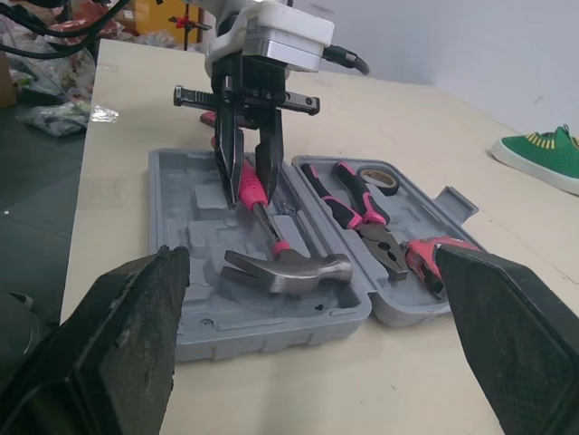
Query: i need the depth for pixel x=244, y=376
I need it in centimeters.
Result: 17.6 cm.
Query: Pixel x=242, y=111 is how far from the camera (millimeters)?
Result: 267 mm.
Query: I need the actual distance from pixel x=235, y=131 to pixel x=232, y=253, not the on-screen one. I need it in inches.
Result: 3.9 in.
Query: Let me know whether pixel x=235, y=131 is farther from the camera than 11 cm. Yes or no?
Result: Yes.
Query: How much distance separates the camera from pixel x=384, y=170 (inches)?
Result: 15.5 in.
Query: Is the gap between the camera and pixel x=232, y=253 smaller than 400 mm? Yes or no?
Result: Yes.
